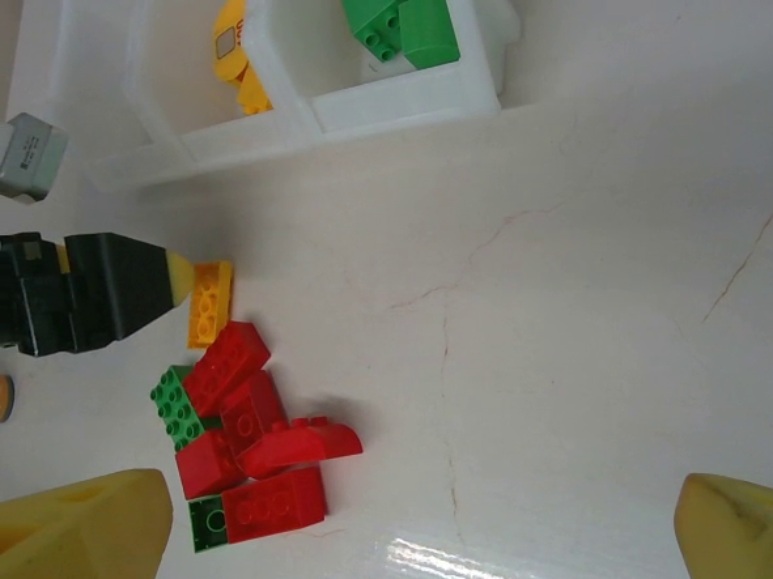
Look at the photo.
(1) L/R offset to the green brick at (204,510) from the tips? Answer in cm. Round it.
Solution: left 14 cm
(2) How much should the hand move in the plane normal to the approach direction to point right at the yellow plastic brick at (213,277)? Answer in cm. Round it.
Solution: left 15 cm, down 7 cm
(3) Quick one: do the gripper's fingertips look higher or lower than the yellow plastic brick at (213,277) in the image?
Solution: lower
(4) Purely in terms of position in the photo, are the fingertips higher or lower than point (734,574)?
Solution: higher
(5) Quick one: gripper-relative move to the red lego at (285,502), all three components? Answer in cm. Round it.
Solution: left 8 cm, down 16 cm, forward 14 cm
